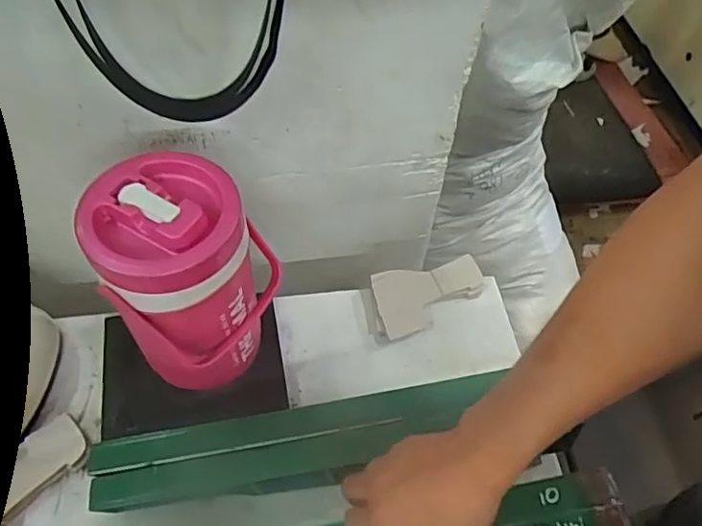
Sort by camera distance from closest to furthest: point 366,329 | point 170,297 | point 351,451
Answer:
point 170,297, point 351,451, point 366,329

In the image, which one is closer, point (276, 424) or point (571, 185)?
point (276, 424)

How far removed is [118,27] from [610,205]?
5.203 ft

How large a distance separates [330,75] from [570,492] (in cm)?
48.7

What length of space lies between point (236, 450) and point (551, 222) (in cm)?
101.9

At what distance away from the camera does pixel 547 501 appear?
503mm

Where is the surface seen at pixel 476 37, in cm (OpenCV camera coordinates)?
(14.1, -25.2, 63.0)

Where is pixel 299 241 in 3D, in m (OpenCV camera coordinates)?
(-0.079, -0.033, 0.861)

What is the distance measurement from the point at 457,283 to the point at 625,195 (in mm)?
1192

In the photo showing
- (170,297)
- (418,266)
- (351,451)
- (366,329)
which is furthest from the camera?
(418,266)

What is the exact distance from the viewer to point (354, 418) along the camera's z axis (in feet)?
1.82

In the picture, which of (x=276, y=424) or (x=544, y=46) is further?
(x=544, y=46)

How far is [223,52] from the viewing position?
575mm

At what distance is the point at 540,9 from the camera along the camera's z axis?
673mm

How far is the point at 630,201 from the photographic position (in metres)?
1.72

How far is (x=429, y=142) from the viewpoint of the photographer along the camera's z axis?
29.43 inches

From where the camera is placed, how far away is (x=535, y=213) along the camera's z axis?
1294 millimetres

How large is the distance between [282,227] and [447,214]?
1.567 feet

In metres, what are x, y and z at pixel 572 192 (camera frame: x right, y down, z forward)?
(0.651, -0.207, 1.656)

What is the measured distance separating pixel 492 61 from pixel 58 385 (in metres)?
0.66

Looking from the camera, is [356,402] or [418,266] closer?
[356,402]

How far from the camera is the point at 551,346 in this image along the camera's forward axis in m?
0.38

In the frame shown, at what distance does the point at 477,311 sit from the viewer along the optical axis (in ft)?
2.40
